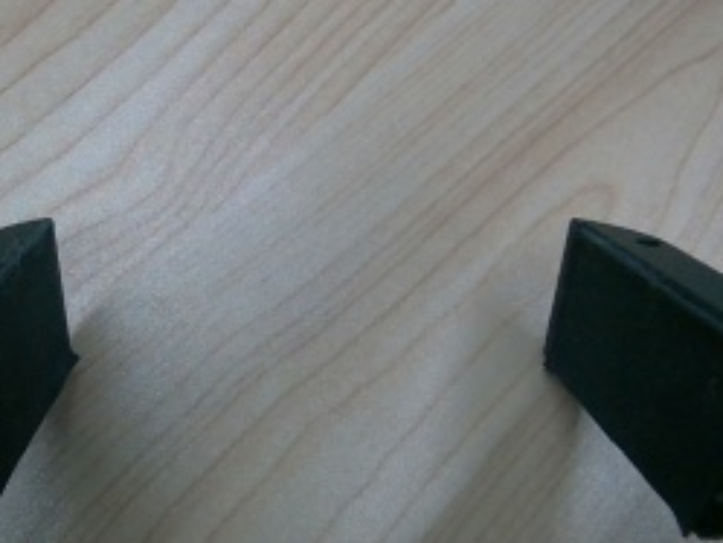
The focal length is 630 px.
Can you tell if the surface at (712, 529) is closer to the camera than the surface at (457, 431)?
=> yes
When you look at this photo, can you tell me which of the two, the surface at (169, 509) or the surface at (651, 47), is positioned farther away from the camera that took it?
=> the surface at (651, 47)
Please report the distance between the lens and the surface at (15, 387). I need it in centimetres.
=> 7.4 cm
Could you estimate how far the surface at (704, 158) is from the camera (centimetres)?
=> 13.4 cm
